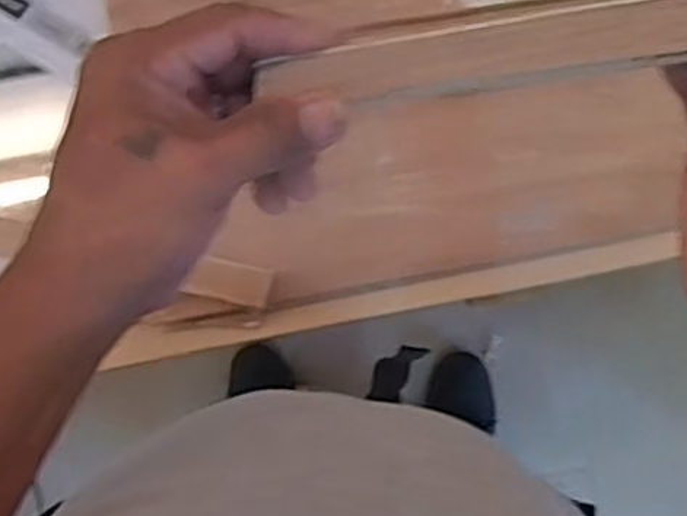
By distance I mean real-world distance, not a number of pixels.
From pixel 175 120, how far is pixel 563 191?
0.330 metres

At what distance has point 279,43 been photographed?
305 millimetres

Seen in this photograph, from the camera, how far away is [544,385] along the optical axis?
52.44 inches

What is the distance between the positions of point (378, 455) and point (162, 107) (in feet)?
0.514

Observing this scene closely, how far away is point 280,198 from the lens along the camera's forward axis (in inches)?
13.15

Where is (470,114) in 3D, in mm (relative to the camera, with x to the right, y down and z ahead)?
(84, -96, 556)

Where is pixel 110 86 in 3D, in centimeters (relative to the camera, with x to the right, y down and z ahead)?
(-7.9, -5.9, 28.4)

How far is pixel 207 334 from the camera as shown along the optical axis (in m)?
0.565

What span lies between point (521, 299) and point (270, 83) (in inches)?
42.02

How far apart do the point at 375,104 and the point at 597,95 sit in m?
0.282

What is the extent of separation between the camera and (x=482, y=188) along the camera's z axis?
562 mm

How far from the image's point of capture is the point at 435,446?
361mm

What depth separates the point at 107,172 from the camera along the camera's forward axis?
0.915 feet

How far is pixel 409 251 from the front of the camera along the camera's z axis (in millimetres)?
567

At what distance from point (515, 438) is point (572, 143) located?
0.876m

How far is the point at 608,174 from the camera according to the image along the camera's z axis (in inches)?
21.17

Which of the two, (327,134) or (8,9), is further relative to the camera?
(8,9)

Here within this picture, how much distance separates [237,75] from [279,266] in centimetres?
24.4

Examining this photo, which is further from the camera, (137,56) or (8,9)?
(8,9)

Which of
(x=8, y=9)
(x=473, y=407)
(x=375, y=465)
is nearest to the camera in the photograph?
(x=375, y=465)

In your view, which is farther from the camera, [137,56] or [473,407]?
[473,407]

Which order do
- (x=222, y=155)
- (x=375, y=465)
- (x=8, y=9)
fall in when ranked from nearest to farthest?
(x=222, y=155) → (x=375, y=465) → (x=8, y=9)

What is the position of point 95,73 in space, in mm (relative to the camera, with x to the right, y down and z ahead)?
(-85, -64, 287)
